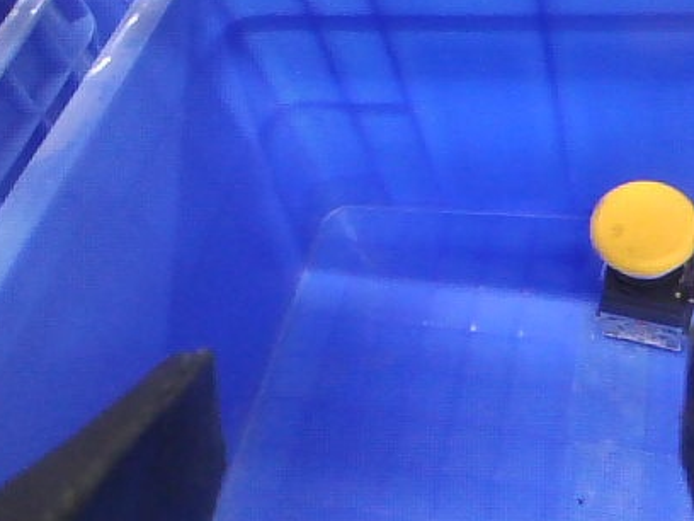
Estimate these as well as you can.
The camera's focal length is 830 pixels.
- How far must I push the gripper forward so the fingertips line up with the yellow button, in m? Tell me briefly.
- About 0.167 m along the axis.
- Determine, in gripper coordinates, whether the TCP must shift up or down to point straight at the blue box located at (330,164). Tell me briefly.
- It's down.
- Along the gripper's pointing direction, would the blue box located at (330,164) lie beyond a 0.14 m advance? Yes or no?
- yes
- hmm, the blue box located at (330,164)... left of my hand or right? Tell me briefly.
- Going by the photo, left.
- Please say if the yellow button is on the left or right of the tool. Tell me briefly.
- Right, judging by the image.
